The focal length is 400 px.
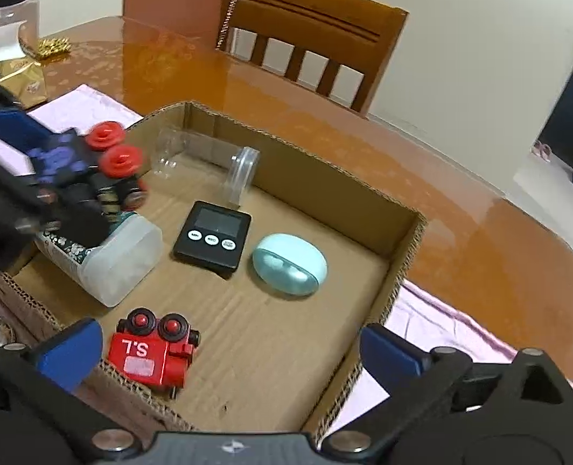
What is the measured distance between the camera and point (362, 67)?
0.757 metres

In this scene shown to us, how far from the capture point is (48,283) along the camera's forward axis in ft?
0.863

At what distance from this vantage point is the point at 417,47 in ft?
5.853

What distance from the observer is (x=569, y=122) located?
2.874 metres

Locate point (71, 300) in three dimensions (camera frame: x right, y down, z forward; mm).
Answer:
(-155, 50, 260)

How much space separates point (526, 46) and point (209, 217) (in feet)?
6.152

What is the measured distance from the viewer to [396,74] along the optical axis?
1.927 meters

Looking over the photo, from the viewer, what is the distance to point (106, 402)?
22.5 cm

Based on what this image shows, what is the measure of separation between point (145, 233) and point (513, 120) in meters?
2.008

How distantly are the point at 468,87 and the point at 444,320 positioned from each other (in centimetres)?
180.4

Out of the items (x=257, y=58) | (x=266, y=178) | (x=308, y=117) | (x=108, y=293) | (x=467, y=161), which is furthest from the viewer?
(x=467, y=161)

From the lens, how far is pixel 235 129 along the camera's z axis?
36.7 cm

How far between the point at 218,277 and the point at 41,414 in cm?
25.1

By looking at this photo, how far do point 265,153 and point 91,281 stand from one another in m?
0.200

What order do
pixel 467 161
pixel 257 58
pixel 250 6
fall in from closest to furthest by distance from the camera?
pixel 250 6 < pixel 257 58 < pixel 467 161

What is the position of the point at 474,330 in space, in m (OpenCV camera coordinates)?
(0.182, 0.092, 0.347)

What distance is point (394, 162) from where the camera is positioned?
51.7 centimetres

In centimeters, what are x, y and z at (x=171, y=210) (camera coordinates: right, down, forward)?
(-10.2, -2.0, 34.7)

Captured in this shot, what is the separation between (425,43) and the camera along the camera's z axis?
5.751ft

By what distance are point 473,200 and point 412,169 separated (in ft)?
0.320

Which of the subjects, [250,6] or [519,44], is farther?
[519,44]

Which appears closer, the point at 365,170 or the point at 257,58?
the point at 365,170

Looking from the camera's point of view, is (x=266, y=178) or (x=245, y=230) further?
(x=266, y=178)
